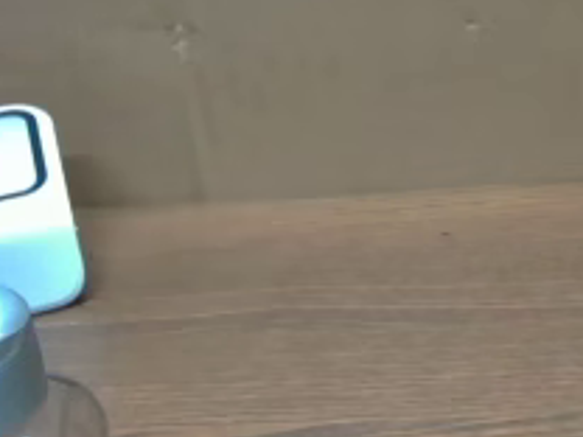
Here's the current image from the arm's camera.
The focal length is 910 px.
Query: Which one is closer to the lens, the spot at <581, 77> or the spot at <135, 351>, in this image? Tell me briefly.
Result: That would be the spot at <135, 351>.
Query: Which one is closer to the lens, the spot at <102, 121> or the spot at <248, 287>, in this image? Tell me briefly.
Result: That would be the spot at <248, 287>.
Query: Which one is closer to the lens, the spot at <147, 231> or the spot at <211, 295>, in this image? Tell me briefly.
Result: That would be the spot at <211, 295>.
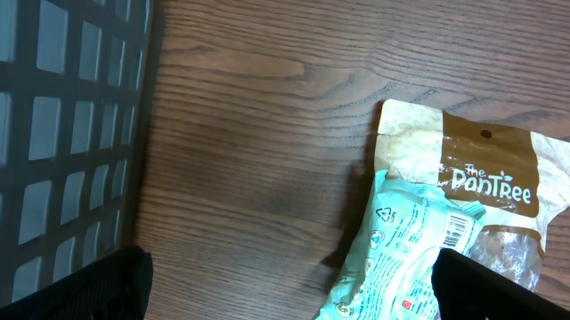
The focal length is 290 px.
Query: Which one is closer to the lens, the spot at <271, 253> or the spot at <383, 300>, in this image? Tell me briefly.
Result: That would be the spot at <383, 300>.
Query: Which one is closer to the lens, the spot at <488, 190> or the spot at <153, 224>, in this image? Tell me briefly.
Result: That would be the spot at <488, 190>.
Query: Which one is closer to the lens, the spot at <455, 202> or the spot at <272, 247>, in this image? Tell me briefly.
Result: That would be the spot at <455, 202>.
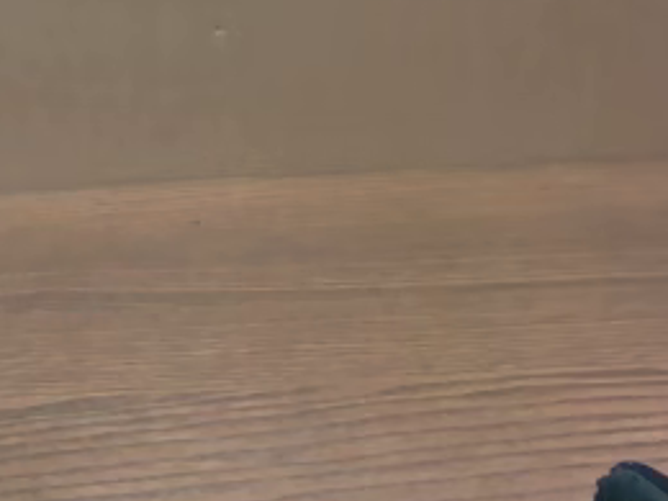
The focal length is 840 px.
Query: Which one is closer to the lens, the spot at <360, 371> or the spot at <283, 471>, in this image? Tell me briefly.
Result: That would be the spot at <283, 471>.
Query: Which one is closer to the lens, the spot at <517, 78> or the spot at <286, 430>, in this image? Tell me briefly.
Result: That would be the spot at <286, 430>.
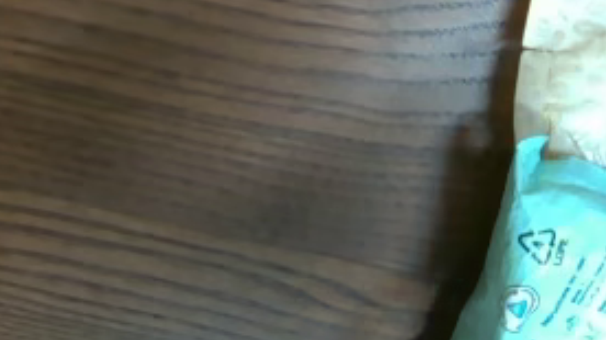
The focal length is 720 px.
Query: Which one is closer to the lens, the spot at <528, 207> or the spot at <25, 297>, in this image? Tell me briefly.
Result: That would be the spot at <528, 207>.
